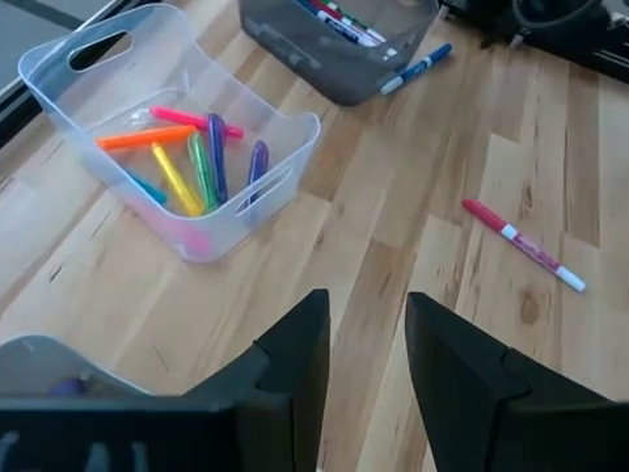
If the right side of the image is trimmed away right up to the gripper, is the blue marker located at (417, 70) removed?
Yes
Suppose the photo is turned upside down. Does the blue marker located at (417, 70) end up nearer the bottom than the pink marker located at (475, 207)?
Yes
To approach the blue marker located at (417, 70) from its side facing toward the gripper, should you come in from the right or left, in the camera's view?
Left
